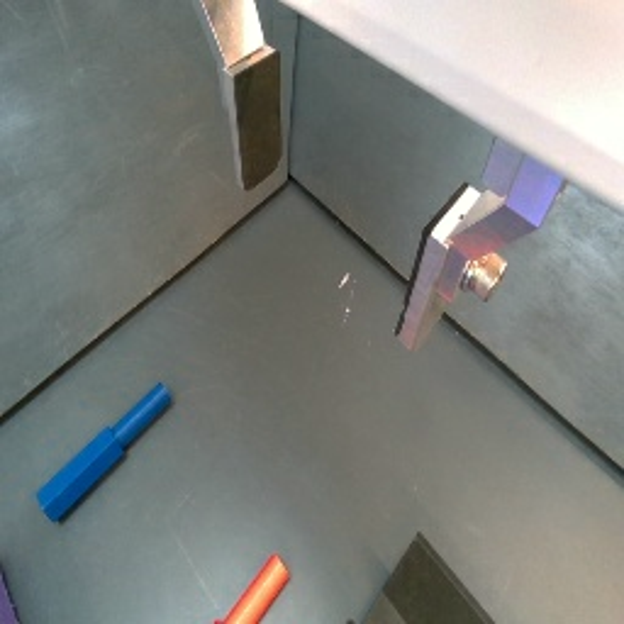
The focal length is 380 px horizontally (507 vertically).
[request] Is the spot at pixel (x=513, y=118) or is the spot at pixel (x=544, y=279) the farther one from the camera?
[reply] The spot at pixel (x=544, y=279)
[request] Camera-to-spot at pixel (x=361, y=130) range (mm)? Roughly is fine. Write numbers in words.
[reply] Three hundred ninety-four millimetres
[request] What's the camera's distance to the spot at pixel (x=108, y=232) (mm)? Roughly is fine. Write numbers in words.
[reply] Three hundred thirty-eight millimetres
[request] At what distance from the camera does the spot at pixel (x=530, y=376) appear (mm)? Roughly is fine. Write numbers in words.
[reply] Three hundred sixteen millimetres
